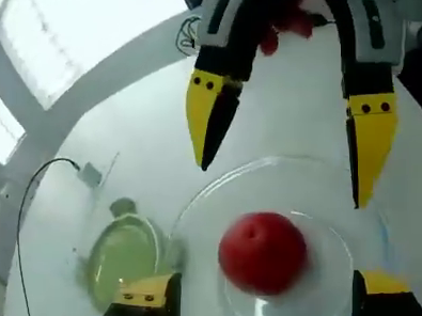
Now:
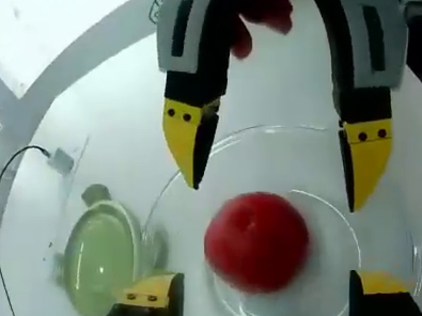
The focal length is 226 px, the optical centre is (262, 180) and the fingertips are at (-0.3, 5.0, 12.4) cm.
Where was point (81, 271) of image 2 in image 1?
[102, 276]
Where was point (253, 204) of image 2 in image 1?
[260, 218]
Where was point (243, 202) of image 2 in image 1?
[251, 216]
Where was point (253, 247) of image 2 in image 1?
[257, 254]
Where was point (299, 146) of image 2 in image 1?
[305, 174]
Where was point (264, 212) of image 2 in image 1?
[267, 228]
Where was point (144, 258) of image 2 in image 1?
[165, 266]
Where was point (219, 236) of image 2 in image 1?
[229, 244]
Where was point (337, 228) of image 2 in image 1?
[333, 247]
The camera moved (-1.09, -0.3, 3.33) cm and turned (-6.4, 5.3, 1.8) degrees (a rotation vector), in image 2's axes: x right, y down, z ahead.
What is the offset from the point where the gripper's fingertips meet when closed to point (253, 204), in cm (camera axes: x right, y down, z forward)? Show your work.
Same point in image 1: (260, 218)
Lens distortion: small
With the camera's turn undone = (260, 218) rotated by (6.4, -5.3, -1.8) degrees = (240, 193)
Shift in x = 240 − 253 = -13 px
Pixels from centre = 240 − 262 = -22 px
Depth = (focal length × move right − pixels from centre × move ahead) ÷ shift = (226 × (-1.09) − (-22) × 3.33) ÷ (-13) = (-246.34 − (-73.26)) ÷ (-13) = -173.08 ÷ (-13) = 13.3 cm
Right of the camera = (x − centre x) × depth ÷ focal length = (253 − 262) × 13.3 ÷ 226 = -0.5 cm
Down from the camera = (y − centre y) × depth ÷ focal length = (204 − 180) × 13.3 ÷ 226 = 1.4 cm
Offset = (right, down, depth) − fingertips = (-0.5, 1.4, 13.3) − (-0.3, 5.0, 12.4) = (-0.2, -3.6, 0.9) cm
Would the fingertips close on that exact spot? no
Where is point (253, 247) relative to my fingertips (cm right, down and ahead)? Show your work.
Same point in image 1: (257, 254)
Lens distortion: small
With the camera's turn undone = (257, 254) rotated by (6.4, -5.3, -1.8) degrees = (238, 228)
Shift in y = 228 − 247 = -19 px
Pixels from centre = 228 − 180 = 48 px
Depth = (focal length × move down − pixels from centre × move ahead) ÷ shift = (226 × (-0.3) − 48 × 3.33) ÷ (-19) = (-67.8 − 159.84) ÷ (-19) = -227.64 ÷ (-19) = 12.0 cm
Right of the camera = (x − centre x) × depth ÷ focal length = (253 − 262) × 12.0 ÷ 226 = -0.5 cm
Down from the camera = (y − centre y) × depth ÷ focal length = (247 − 180) × 12.0 ÷ 226 = 3.6 cm
Offset = (right, down, depth) − fingertips = (-0.5, 3.6, 12.0) − (-0.3, 5.0, 12.4) = (-0.2, -1.4, -0.4) cm
Would the fingertips close on that exact spot? maybe
